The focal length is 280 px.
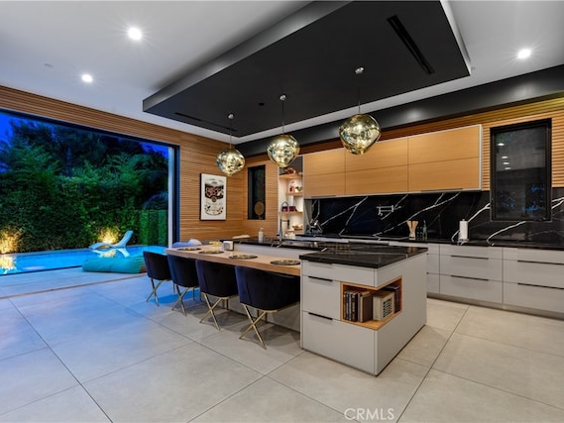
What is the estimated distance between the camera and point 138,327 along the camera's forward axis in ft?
10.1

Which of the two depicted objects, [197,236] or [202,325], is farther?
[197,236]

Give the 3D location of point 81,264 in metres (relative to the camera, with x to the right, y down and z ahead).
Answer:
(-5.00, 1.34, 6.96)

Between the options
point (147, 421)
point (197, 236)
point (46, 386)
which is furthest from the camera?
point (197, 236)

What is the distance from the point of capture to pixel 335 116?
5.11 m

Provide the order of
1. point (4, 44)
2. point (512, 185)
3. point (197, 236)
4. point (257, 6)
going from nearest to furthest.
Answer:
point (257, 6) → point (4, 44) → point (512, 185) → point (197, 236)

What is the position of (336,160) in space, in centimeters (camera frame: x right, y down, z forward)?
(106, -98, 547)

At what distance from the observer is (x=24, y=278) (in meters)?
5.31

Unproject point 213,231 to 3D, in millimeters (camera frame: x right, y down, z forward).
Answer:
(-1623, 469, 6626)

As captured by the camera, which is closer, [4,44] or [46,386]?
[46,386]

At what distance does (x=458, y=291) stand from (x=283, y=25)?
3.95 meters

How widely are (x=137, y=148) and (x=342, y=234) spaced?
28.3 ft

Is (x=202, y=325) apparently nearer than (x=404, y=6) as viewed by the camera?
No

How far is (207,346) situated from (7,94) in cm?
453

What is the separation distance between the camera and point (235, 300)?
3.68 m

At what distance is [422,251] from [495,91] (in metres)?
2.53

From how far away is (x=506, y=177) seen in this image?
416 centimetres

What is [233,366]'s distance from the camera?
2.29 metres

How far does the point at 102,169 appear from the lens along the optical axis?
9668 mm

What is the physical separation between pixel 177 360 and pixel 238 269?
90cm

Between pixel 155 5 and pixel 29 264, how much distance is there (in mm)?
7815

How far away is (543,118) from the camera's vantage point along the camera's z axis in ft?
12.3

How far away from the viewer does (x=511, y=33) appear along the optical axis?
8.92 feet
